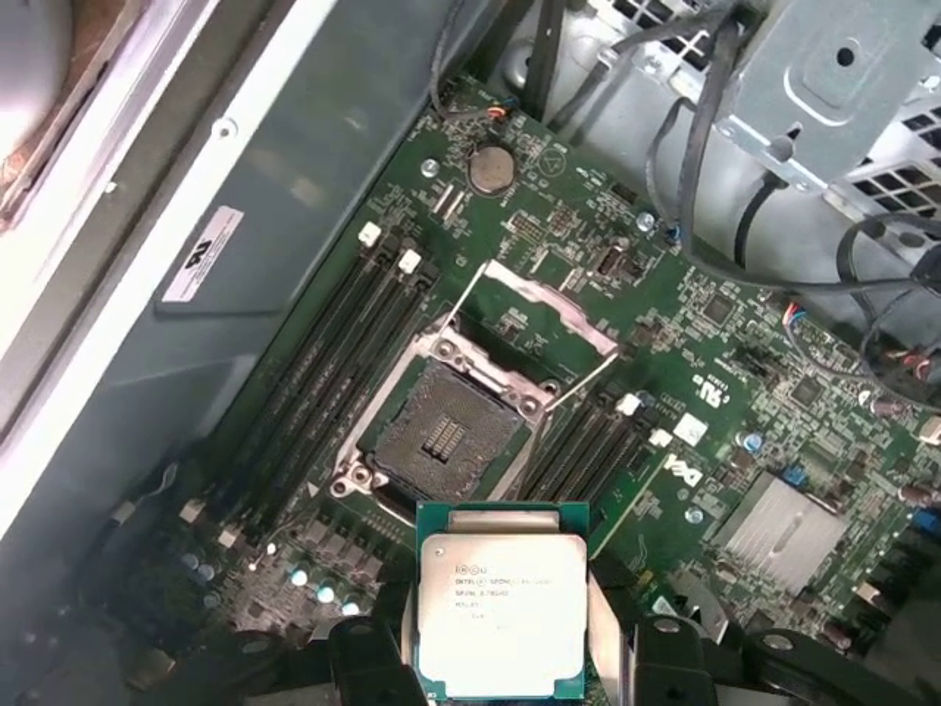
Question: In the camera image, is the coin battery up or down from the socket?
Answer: up

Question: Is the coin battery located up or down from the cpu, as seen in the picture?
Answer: up

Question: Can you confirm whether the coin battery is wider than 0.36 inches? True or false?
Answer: true

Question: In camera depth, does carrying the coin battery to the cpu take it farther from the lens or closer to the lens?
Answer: closer

